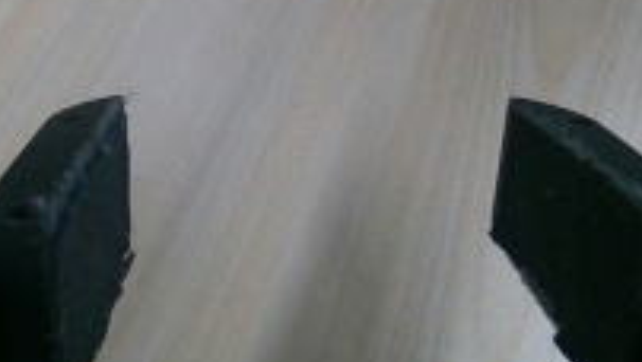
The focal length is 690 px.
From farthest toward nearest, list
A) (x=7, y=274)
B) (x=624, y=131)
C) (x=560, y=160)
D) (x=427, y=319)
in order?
(x=624, y=131) → (x=427, y=319) → (x=560, y=160) → (x=7, y=274)

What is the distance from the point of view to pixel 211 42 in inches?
7.72

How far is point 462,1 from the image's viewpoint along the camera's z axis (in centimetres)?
20.8

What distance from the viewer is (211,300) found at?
16.5cm

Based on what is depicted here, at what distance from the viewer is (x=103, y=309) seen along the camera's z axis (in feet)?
0.287

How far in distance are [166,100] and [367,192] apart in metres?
0.060

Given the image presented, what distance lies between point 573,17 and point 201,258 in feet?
0.425

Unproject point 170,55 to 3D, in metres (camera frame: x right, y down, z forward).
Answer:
(-0.044, -0.036, 0.193)

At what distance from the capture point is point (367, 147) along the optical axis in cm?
18.5

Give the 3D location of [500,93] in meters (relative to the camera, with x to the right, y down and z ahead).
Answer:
(0.049, -0.025, 0.195)

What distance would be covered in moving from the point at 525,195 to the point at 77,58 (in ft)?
0.457

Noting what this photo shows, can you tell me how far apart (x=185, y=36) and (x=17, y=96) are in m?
0.051

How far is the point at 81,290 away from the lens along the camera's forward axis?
79 millimetres

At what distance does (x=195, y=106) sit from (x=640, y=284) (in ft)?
0.434

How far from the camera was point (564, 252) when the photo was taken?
9.2 centimetres

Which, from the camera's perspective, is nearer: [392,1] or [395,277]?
[395,277]

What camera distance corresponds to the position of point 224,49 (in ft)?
0.642

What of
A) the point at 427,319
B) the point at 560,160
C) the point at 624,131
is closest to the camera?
the point at 560,160

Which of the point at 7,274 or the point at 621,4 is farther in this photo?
the point at 621,4

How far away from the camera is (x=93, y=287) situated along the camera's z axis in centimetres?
8.3

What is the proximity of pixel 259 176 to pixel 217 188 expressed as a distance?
0.037 ft

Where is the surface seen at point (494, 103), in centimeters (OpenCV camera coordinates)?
(4.7, -2.2, 19.3)

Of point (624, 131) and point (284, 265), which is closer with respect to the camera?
point (284, 265)
